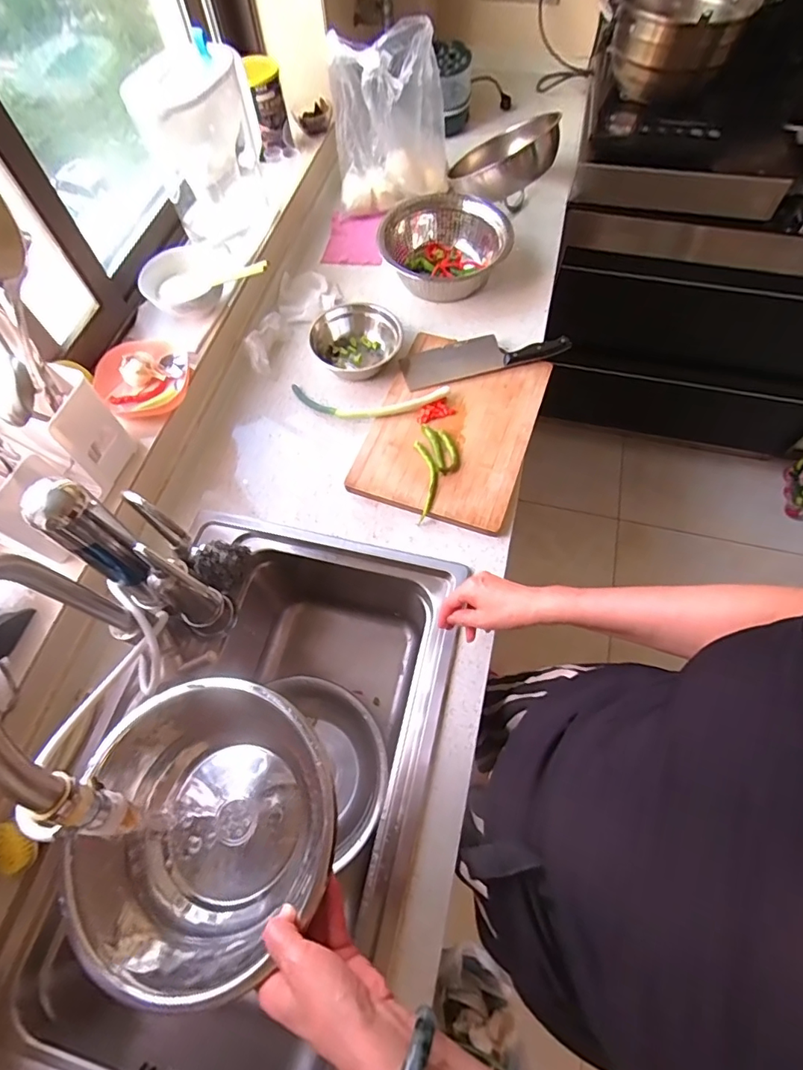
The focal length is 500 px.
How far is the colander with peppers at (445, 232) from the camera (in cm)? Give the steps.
Endpoints: (377, 242), (514, 242)
Actual size ≈ 26.7 cm
Apparent size = 514 − 377 = 137 px
Distance from the camera = focal length × actual size / apparent size = 500 × 26.7 / 137 = 97.4 cm
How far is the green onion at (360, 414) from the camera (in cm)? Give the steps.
Endpoints: (293, 394), (446, 396)
Actual size ≈ 26.3 cm
Apparent size = √((446 − 293)² + (396 − 394)²) = 153 px
Distance from the camera = focal length × actual size / apparent size = 500 × 26.3 / 153 = 85.9 cm
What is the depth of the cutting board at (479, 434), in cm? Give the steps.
Endpoints: (544, 360), (489, 535)
Actual size ≈ 30.9 cm
Apparent size = √((544 − 489)² + (535 − 360)²) = 183 px
Distance from the camera = focal length × actual size / apparent size = 500 × 30.9 / 183 = 84.4 cm
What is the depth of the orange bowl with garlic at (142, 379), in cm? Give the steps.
Endpoints: (93, 379), (189, 379)
Actual size ≈ 15.1 cm
Apparent size = 189 − 93 = 96 px
Distance from the camera = focal length × actual size / apparent size = 500 × 15.1 / 96 = 78.6 cm
